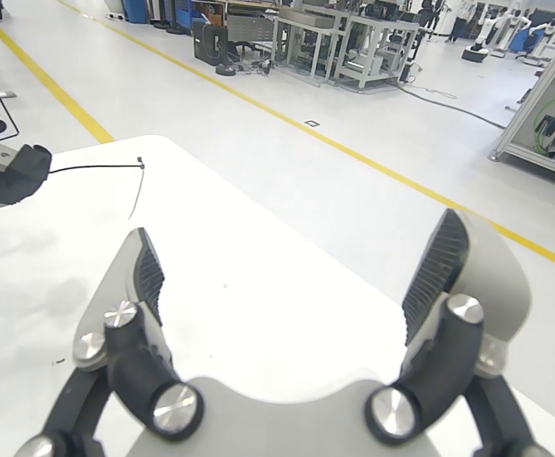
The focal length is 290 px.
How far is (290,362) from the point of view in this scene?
1.258ft

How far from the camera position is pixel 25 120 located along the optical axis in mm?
2033

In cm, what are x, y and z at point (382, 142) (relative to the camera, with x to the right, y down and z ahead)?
(98.1, -80.8, 256.4)

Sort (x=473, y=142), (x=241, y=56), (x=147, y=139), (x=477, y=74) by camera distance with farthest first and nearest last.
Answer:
(x=477, y=74)
(x=241, y=56)
(x=473, y=142)
(x=147, y=139)

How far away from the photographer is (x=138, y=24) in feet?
15.47

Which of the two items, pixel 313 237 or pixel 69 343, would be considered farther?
pixel 313 237

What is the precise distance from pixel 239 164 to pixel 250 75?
2.19 m

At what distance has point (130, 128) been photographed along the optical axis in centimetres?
215.0

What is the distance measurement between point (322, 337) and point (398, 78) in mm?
4748

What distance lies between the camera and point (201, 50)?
12.133ft

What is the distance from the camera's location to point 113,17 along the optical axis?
15.817ft

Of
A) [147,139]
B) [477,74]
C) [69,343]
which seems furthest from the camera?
[477,74]

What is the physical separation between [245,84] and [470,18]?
19.003 feet

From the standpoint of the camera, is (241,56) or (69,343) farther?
(241,56)

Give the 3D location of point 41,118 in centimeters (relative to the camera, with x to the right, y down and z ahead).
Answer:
(-169.5, -80.0, 207.3)

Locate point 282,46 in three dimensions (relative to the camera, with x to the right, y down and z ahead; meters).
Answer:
(0.091, -2.751, 4.090)

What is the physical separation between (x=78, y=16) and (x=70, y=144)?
4307 millimetres

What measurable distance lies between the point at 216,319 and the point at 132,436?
5.75 inches

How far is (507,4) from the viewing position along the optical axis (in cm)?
521.9

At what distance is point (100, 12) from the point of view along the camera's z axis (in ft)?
16.02

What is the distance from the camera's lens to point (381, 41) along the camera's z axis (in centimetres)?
369.3

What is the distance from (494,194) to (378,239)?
1.25 m
